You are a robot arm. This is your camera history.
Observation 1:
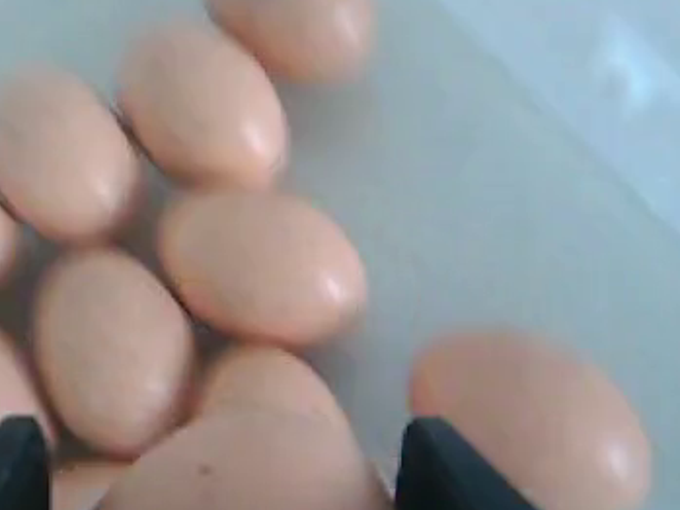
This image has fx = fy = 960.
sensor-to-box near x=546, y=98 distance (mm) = 324
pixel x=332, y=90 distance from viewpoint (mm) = 326
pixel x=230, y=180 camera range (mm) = 275
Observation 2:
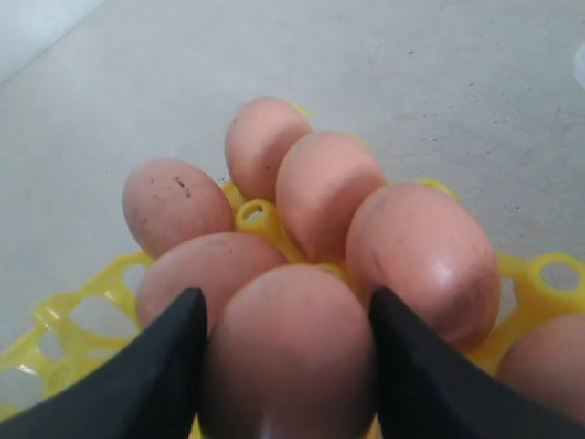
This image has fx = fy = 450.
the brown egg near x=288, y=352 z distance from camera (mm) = 87
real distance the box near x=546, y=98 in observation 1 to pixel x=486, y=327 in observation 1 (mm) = 82
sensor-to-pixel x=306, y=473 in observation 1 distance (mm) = 109
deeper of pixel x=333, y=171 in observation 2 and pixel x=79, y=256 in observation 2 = pixel x=79, y=256 in observation 2
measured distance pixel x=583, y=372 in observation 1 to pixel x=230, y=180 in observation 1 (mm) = 108
